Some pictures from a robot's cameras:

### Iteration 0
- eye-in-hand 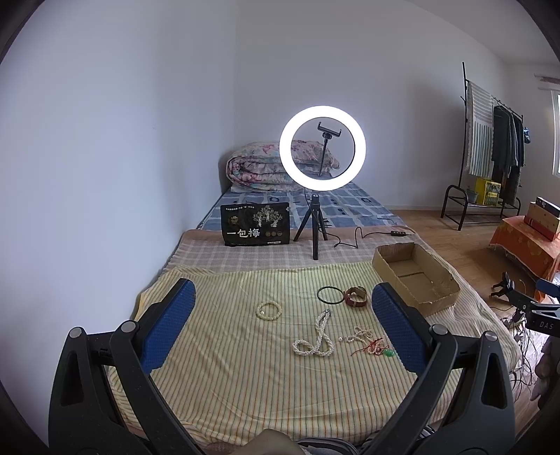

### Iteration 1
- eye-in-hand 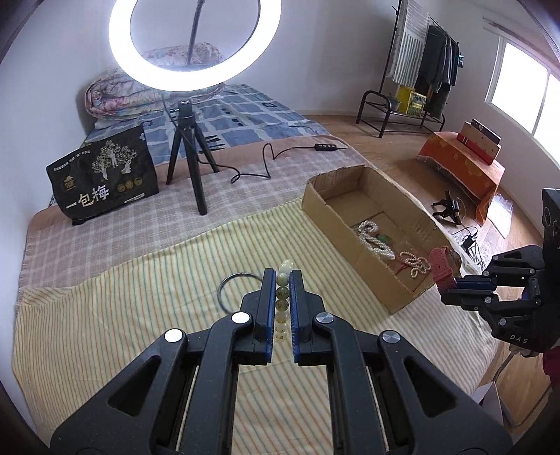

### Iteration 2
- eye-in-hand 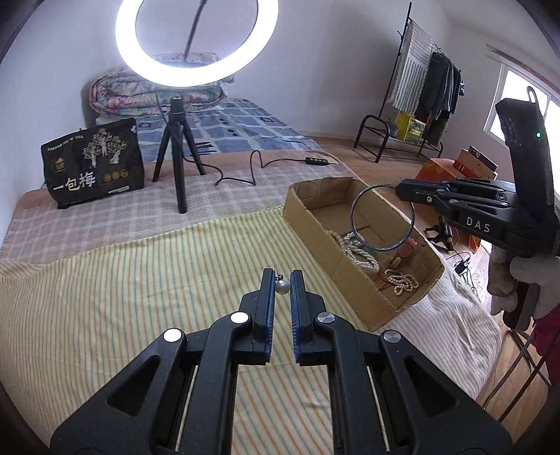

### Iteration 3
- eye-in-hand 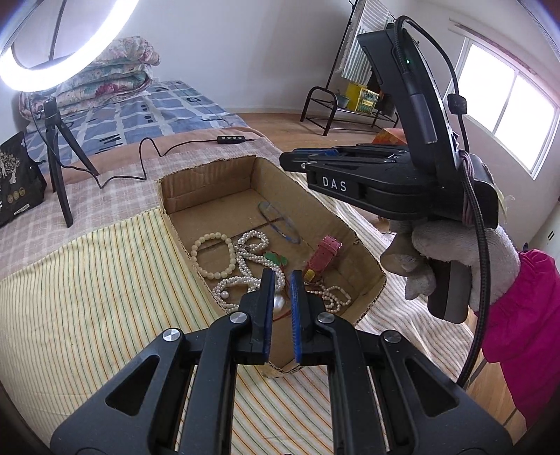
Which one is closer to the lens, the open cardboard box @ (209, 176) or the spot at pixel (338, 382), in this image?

the spot at pixel (338, 382)

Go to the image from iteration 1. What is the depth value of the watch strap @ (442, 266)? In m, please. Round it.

0.15 meters

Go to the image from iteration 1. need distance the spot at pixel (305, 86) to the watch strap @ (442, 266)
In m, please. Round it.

1.85 meters

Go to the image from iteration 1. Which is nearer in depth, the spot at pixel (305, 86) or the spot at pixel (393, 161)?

the spot at pixel (393, 161)

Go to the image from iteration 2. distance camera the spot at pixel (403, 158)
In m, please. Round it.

2.04 meters

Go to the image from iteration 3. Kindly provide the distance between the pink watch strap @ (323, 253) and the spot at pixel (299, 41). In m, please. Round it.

1.97 meters

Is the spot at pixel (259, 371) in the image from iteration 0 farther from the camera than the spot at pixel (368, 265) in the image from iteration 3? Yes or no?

yes

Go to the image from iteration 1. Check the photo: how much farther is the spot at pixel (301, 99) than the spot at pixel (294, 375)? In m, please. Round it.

1.45 meters

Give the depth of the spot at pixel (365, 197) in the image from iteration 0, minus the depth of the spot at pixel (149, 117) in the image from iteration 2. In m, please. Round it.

0.54 meters

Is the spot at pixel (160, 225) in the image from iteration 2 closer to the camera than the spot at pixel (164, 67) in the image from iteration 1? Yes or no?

no

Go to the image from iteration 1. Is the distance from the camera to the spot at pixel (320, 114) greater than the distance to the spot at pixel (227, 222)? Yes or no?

yes

